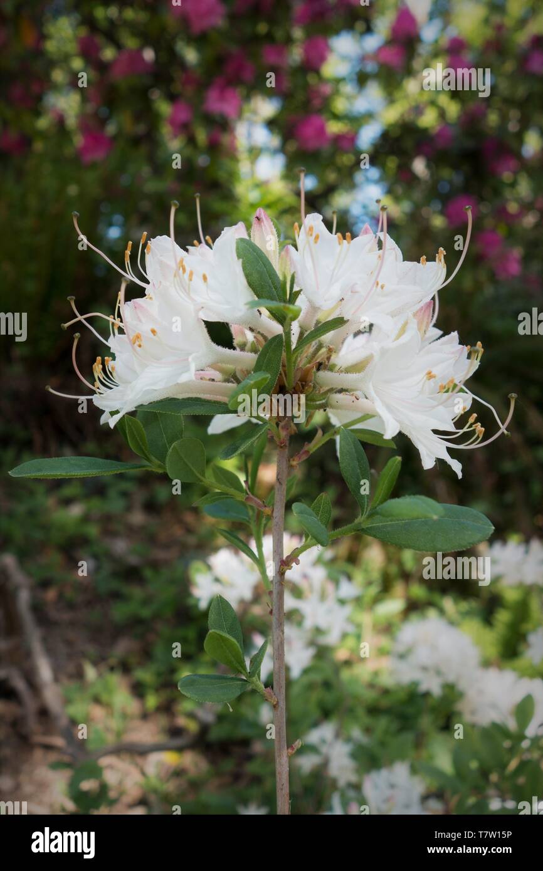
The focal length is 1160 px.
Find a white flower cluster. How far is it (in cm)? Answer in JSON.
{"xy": [324, 287], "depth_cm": 35.5}
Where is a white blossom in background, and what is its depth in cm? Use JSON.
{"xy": [303, 599], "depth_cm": 68.2}
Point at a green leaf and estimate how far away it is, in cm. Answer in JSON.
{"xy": [73, 467], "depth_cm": 36.3}
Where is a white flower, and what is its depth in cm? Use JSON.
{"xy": [328, 262], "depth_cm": 36.0}
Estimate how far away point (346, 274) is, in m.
0.35
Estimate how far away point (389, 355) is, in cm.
35.3
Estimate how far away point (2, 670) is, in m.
0.89
